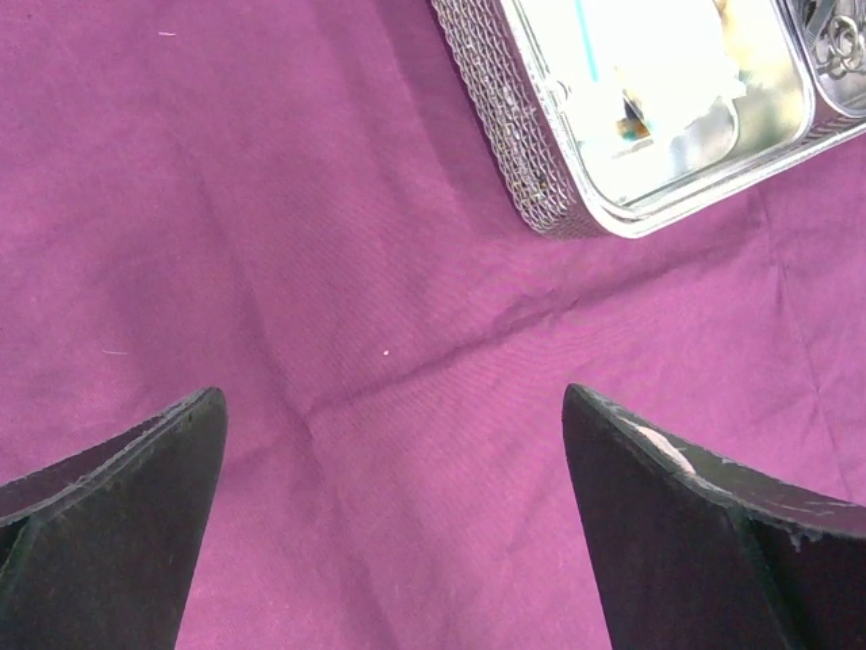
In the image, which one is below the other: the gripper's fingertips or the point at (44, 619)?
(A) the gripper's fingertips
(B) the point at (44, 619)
B

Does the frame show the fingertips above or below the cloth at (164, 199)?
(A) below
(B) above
A

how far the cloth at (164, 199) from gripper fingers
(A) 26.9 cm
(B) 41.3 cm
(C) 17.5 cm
C

